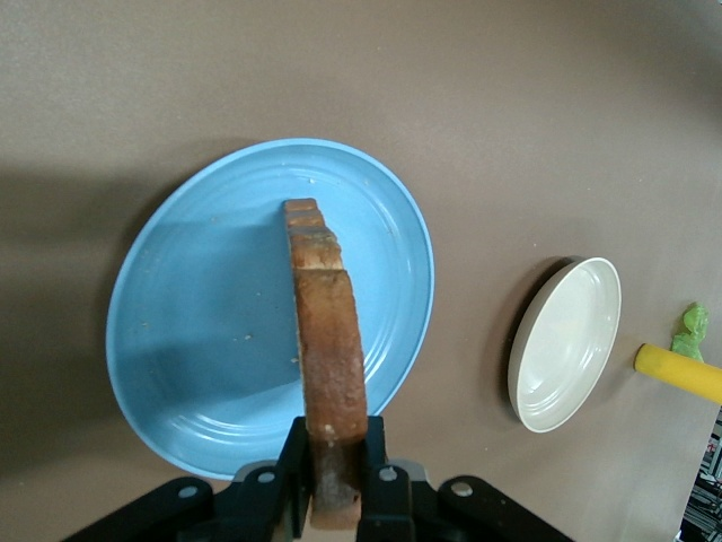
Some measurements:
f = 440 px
Question: Relative to the plate near 203,315, is the slice farther from or closer to the camera?
Options: closer | farther
Answer: closer

Question: In the photo, does the plate near 203,315 need to be moved right or left to come in line with the stationary gripper?
Options: right | left
Answer: right

Question: In this image, would the slice be right or left of the plate near 203,315?
Options: right | left
Answer: right

